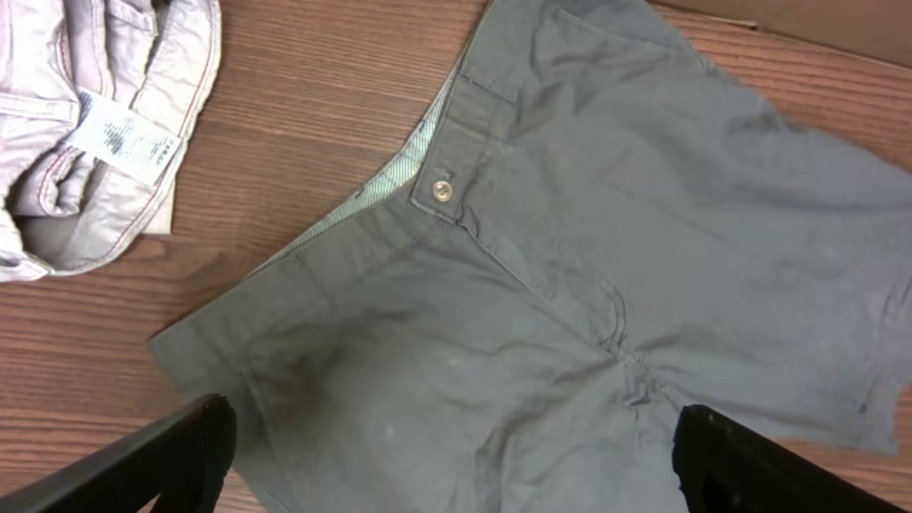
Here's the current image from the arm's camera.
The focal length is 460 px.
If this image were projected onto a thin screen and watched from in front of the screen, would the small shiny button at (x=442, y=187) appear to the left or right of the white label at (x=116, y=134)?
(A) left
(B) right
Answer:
(B)
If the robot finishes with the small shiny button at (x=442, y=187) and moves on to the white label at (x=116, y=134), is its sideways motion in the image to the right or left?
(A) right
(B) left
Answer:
(B)
